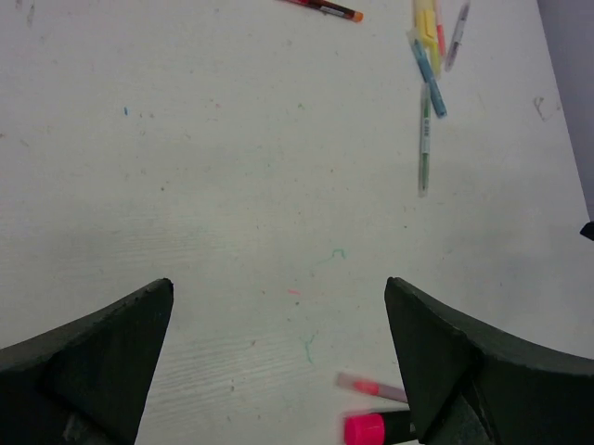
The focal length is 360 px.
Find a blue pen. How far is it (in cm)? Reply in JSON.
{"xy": [413, 34], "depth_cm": 46.9}
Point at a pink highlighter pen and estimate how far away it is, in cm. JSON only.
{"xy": [368, 387], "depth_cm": 33.3}
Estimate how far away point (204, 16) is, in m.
0.32
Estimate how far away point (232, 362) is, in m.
0.28
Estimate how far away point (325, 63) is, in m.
0.38
